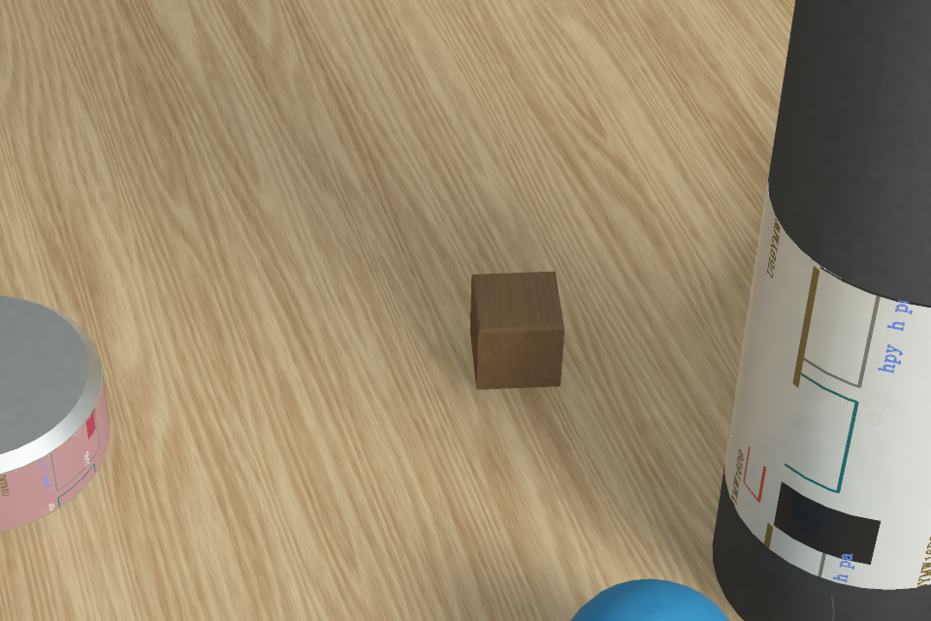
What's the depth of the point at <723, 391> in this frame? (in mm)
Roughly 740 millimetres.

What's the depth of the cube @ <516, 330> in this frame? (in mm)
Roughly 719 millimetres.

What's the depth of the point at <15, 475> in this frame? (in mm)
Roughly 668 millimetres.

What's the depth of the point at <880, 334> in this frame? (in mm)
Roughly 558 millimetres.

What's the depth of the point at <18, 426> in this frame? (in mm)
Roughly 674 millimetres.

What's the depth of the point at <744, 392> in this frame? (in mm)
Roughly 622 millimetres.

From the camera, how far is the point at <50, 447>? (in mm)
Roughly 672 millimetres.

